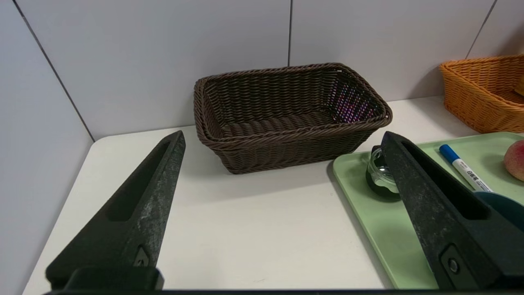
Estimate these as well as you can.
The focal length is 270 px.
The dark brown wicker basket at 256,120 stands 10.1 cm high.
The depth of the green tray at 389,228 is 35.3 cm.
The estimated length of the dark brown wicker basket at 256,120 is 29.2 cm.
